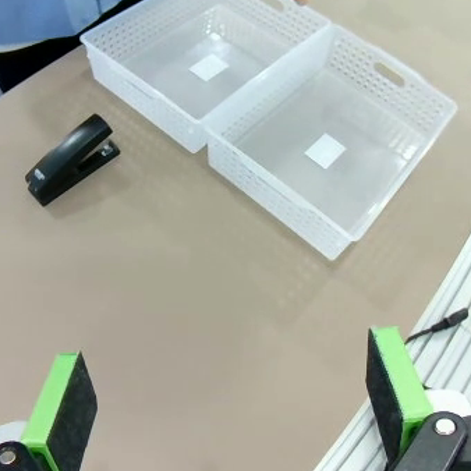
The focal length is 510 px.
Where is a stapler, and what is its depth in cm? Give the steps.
Location: (73, 159)
Opposite edges: (32, 194), (111, 129)
Span in the image = √((111 − 32)² + (194 − 129)²) = 102 px
Physical span ≈ 11.7 cm
Distance = focal length × physical span ÷ span in the image = 510 × 11.7 ÷ 102 = 58.5 cm
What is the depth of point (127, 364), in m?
0.49
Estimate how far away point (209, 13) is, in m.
0.77
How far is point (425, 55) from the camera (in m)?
0.78
